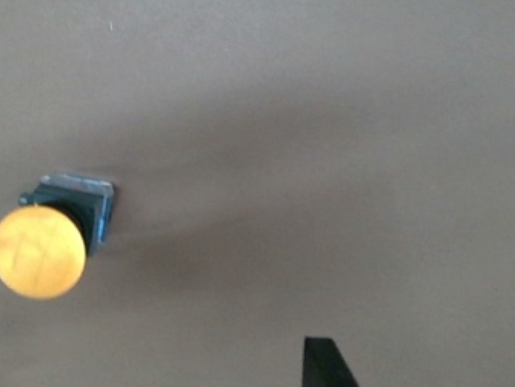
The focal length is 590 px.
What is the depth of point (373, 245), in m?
0.306
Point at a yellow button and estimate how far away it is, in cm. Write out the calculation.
Position in the image: (38, 251)
Endpoints: (38, 207), (38, 298)
Size in the image = 298 - 207 = 91 px
Real size ≈ 3.8 cm
Depth = focal length × real size / size in the image = 590 × 3.8 / 91 = 24.6 cm
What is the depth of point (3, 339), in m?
0.330
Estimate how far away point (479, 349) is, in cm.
31.0
